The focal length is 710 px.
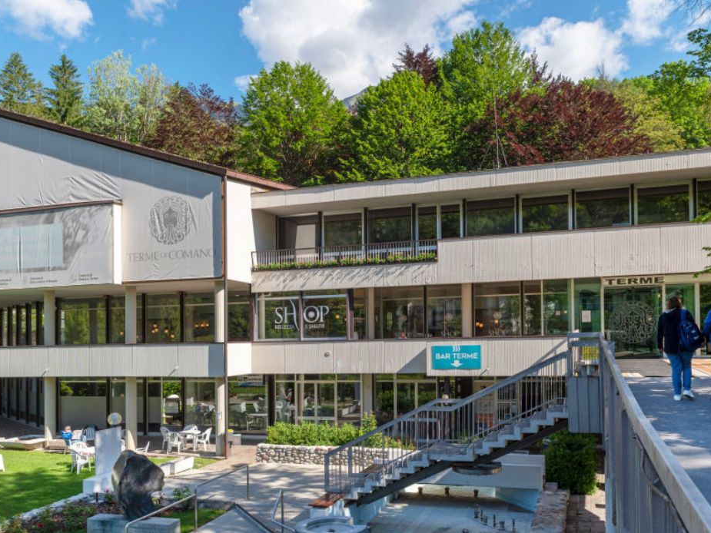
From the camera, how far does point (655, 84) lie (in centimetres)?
1524

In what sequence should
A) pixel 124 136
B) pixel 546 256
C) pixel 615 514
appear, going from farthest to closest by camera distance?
1. pixel 124 136
2. pixel 546 256
3. pixel 615 514

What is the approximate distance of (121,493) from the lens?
50.1 ft

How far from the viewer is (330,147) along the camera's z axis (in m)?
47.0

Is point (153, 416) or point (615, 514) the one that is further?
point (153, 416)

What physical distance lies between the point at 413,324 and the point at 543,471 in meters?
8.63

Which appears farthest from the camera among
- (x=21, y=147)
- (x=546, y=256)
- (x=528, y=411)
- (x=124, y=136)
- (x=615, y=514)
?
(x=124, y=136)

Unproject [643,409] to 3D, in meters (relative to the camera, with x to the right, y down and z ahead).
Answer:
(3.86, 1.92, 9.41)

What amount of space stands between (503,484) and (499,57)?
115 feet

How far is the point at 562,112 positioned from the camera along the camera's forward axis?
39.1 m

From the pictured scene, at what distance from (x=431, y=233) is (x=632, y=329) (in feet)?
26.7

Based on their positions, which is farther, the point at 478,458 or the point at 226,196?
the point at 226,196

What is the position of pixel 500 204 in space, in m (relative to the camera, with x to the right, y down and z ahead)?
(5.41, -2.30, 26.27)

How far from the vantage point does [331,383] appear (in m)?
27.8

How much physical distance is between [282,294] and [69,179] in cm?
976

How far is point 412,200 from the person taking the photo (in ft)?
89.7

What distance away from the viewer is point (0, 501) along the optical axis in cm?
1909

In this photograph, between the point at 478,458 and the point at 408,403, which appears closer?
the point at 478,458

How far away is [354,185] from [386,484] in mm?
12725

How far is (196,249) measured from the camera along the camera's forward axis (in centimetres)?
2636

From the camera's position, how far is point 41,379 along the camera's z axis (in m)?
34.9

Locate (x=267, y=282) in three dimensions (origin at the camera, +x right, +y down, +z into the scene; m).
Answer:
(-3.39, 0.61, 27.48)

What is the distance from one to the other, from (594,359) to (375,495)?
7335mm
